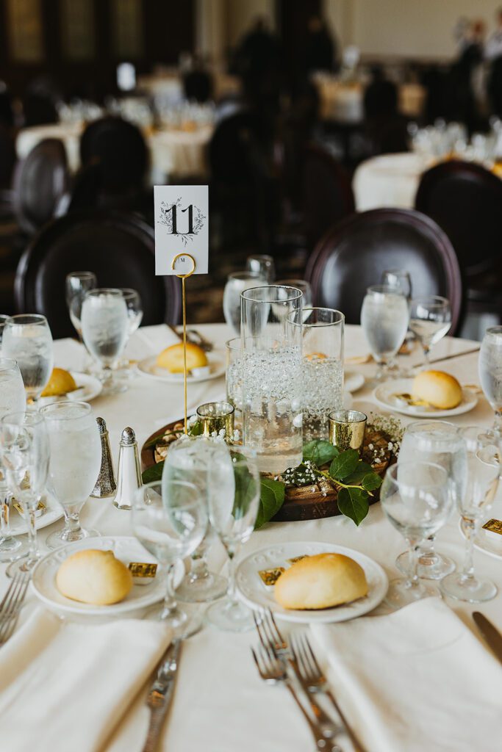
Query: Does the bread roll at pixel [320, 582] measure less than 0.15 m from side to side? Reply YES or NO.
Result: YES
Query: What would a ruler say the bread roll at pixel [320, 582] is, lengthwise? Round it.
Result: 0.1 m
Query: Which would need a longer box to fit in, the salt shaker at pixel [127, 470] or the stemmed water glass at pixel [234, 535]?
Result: the stemmed water glass
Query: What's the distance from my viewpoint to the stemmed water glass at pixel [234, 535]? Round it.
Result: 1.5 m
